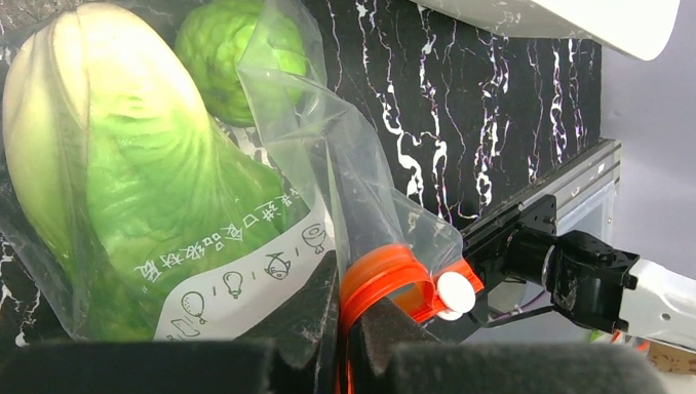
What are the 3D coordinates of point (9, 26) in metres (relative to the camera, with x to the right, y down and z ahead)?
(-0.171, -0.086, 0.224)

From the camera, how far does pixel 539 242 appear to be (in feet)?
1.645

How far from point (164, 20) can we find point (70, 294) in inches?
6.81

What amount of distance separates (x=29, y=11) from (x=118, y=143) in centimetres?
11.7

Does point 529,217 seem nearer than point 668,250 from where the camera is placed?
Yes

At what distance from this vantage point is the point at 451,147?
0.448 m

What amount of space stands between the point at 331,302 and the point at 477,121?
0.407 meters

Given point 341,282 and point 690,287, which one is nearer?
point 341,282

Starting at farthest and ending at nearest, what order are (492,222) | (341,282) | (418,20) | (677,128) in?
(677,128), (492,222), (418,20), (341,282)

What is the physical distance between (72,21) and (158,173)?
74mm

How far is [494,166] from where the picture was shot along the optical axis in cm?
50.0

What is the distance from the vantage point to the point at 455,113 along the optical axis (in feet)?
1.451

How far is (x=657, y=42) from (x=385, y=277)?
374 mm

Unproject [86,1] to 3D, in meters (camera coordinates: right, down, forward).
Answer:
(-0.142, -0.106, 0.241)

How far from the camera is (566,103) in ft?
1.865

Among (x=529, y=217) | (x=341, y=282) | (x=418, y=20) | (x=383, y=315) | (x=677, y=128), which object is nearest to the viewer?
(x=383, y=315)

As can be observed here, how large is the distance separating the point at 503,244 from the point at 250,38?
1.301 ft

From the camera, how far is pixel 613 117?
654mm

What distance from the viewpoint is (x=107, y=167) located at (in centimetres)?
17.3

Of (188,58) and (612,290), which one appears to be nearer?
(188,58)

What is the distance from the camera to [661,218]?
665mm

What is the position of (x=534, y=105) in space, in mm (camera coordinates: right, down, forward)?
(221, -109, 525)

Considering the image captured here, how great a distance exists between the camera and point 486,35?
44.6cm
